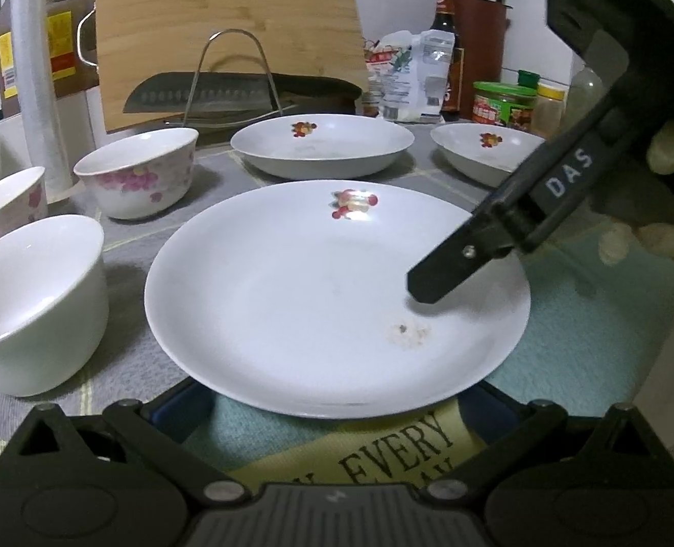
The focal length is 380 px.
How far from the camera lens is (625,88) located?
9.5 cm

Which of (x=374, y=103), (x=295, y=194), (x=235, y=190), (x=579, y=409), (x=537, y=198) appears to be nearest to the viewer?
(x=537, y=198)

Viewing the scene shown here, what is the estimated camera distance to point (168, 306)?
153mm

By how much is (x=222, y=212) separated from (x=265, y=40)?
0.32 m

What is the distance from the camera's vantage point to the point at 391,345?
16.5cm

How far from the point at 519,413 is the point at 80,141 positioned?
0.54 meters

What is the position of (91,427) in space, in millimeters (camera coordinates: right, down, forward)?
(-62, 38, 76)

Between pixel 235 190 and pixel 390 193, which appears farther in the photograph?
pixel 235 190

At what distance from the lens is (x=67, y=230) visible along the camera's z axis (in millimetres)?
168

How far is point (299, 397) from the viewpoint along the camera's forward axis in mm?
138

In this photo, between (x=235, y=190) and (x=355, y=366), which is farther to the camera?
(x=235, y=190)

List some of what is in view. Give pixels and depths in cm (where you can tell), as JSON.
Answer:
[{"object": "large white plate", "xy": [330, 294], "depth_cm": 19.5}, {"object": "wire rack", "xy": [200, 66]}]

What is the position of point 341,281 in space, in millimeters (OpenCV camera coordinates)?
(2, 4, 202)

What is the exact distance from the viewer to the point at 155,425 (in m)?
0.09

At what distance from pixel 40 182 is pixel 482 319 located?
32.5 centimetres

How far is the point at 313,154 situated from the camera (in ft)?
1.25

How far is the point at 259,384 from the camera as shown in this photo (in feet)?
0.46

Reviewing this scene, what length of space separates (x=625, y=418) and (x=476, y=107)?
557 millimetres
